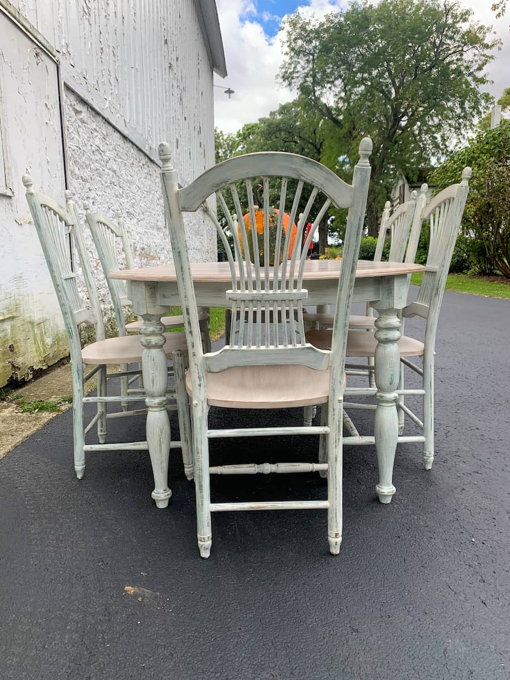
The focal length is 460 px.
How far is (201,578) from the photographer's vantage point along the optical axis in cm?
137

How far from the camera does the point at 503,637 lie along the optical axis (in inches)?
45.7

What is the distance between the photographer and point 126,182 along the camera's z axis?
5.54 m

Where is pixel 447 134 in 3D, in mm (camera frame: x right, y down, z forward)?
(7417, -7919, 17609)

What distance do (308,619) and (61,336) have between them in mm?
3059

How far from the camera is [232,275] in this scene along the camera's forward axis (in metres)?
1.30

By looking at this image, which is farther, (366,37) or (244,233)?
(366,37)

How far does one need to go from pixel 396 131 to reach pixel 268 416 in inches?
708

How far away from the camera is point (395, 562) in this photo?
1.44 m

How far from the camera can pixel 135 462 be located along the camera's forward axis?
2.16 m

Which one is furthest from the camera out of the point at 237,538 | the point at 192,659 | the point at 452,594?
the point at 237,538

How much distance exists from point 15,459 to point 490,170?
34.7 ft

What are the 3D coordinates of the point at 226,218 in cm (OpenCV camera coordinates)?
(-8, -34, 129)

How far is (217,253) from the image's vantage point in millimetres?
14836

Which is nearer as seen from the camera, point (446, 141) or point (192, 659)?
point (192, 659)

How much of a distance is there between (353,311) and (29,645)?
6.62 m

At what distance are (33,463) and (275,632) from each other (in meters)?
1.44

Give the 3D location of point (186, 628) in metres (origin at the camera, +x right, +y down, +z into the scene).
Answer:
(-0.18, 0.75, 1.19)

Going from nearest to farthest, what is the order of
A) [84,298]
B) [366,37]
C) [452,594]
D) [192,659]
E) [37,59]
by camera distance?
[192,659] < [452,594] < [37,59] < [84,298] < [366,37]

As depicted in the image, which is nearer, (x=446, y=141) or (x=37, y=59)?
(x=37, y=59)

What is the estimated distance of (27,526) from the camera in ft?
5.34

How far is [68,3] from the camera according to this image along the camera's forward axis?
3.76 meters

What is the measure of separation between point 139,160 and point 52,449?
15.8 ft
